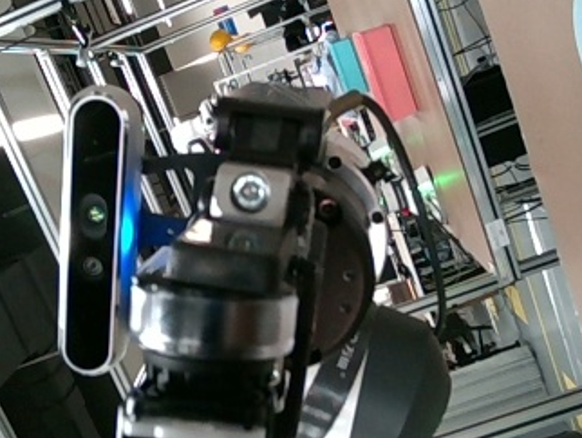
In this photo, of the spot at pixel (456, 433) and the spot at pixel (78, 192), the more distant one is the spot at pixel (456, 433).
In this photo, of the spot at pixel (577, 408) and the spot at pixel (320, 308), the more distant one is the spot at pixel (577, 408).
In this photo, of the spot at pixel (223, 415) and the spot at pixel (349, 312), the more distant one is the spot at pixel (349, 312).
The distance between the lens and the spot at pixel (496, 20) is 121 centimeters.
